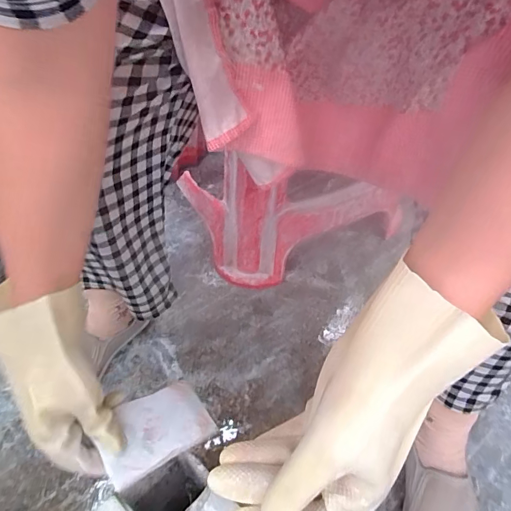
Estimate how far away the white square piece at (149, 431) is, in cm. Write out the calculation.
Endpoints: (103, 464), (203, 403)
Physical span ≈ 10.6 cm
Span in pixels = sqrt((203 - 103)^2 + (464 - 403)^2) = 117 px
Focal length ≈ 410 px
Distance = focal length * physical span / span in pixels = 410 * 10.6 / 117 = 37.1 cm
